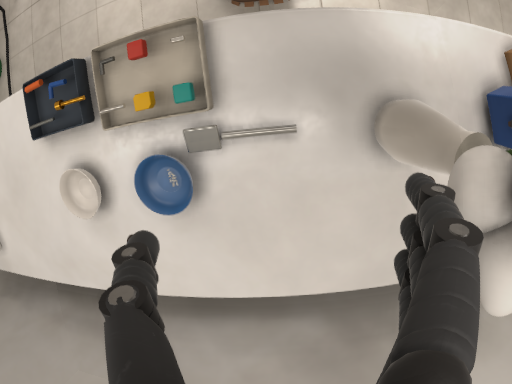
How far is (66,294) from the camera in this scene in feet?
3.243

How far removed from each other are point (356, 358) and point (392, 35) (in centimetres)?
82.9

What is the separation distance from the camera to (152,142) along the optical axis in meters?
0.515

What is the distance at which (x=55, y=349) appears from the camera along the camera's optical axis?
67.9cm

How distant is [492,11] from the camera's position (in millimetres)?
894

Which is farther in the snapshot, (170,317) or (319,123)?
(170,317)

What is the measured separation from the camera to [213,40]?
1.409ft

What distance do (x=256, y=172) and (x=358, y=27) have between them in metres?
0.350

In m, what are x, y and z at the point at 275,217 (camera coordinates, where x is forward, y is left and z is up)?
(0.559, -0.042, -0.054)

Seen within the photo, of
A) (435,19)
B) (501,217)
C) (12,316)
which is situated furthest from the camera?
(12,316)

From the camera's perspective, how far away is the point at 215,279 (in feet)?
2.103

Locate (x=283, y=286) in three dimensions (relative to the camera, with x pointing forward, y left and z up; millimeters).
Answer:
(633, -69, -238)

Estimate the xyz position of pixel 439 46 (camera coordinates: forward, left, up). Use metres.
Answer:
(0.386, -0.372, 0.295)

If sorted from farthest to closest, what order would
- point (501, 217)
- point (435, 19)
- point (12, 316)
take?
point (12, 316)
point (435, 19)
point (501, 217)

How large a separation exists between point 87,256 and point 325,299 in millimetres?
819

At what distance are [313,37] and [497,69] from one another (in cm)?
45.2

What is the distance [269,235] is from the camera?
57.7 centimetres

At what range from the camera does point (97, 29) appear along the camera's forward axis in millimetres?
1169

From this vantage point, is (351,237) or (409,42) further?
(351,237)

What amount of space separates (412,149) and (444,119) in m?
0.068

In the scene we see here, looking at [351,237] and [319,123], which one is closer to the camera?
[319,123]

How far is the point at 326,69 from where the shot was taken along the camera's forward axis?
43.6 centimetres

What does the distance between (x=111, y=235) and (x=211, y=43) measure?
1.729 ft
